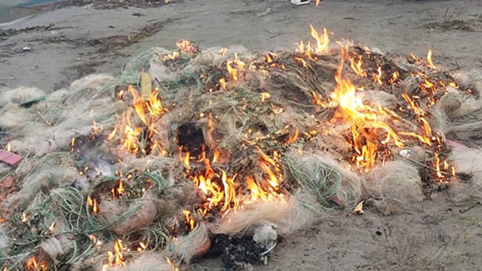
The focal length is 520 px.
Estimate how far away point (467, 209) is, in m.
3.778
